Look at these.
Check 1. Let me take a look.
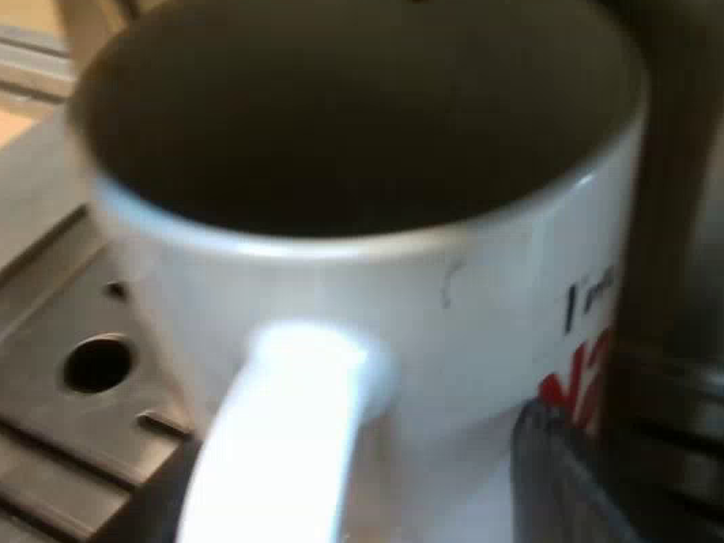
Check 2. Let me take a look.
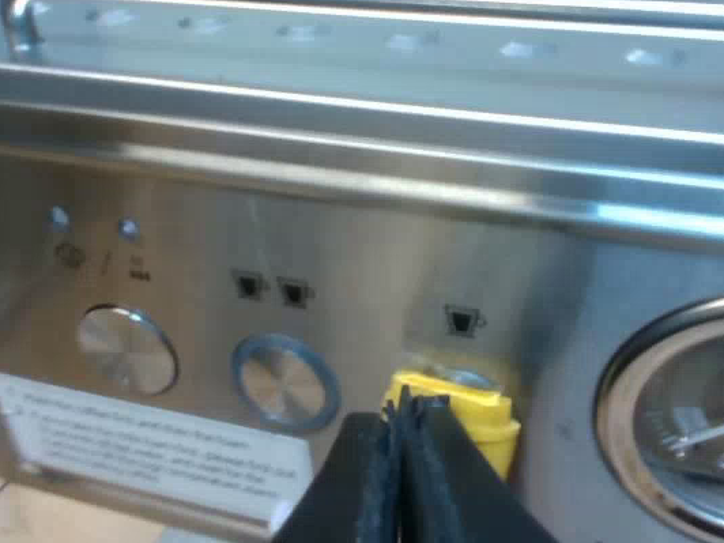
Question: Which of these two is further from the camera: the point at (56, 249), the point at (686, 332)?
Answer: The point at (56, 249)

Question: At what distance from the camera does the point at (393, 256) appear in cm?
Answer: 12.4 centimeters

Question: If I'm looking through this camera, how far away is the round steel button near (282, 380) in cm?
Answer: 14.3 centimeters

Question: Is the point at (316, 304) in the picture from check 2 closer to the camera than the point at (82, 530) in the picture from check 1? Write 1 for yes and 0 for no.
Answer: 1

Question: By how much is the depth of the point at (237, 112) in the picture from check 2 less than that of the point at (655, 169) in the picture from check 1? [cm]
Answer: 3.3 centimeters

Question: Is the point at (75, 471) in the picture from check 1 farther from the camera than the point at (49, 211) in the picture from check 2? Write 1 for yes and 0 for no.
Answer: 1

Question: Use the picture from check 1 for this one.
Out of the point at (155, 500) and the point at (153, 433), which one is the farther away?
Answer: The point at (153, 433)

